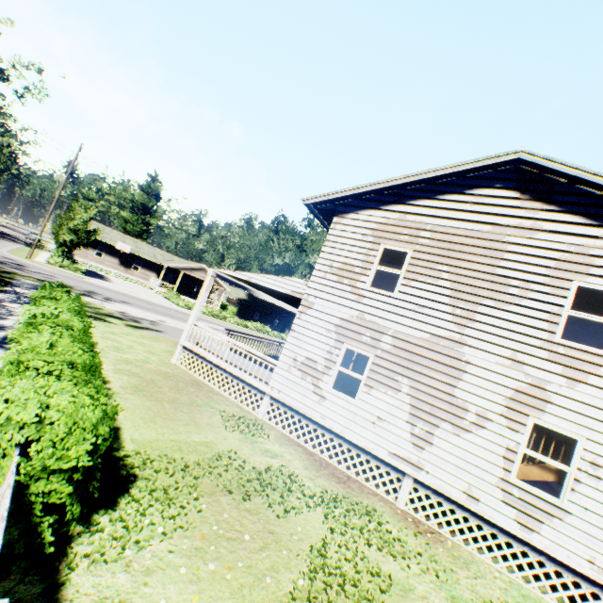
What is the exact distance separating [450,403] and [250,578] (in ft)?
20.2

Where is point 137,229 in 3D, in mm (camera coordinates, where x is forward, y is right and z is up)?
(55125, -30060, 13178)

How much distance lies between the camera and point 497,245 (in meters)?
8.45

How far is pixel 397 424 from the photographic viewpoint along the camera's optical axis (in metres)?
8.50

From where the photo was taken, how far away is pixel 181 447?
6.81 metres

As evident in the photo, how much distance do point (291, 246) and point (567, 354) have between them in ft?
161

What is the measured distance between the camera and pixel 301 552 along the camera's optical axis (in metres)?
5.05

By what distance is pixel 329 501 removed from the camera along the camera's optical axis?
22.6 ft

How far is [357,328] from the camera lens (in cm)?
971

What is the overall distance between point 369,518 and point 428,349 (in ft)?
14.7

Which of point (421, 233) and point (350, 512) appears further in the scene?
point (421, 233)

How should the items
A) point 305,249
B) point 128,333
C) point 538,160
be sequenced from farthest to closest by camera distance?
point 305,249
point 128,333
point 538,160

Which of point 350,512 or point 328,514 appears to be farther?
point 350,512

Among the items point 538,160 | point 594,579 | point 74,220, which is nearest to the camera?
point 594,579

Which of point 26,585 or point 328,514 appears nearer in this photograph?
point 26,585

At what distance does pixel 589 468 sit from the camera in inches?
258

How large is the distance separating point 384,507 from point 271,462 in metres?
3.09

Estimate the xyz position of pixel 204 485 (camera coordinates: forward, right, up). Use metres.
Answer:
(5.80, -1.86, -3.54)

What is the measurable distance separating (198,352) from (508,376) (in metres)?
10.6

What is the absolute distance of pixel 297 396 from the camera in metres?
10.1

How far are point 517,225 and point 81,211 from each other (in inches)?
1435

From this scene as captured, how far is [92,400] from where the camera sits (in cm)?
388

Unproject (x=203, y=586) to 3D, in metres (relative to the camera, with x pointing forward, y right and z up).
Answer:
(3.84, -1.25, -3.63)
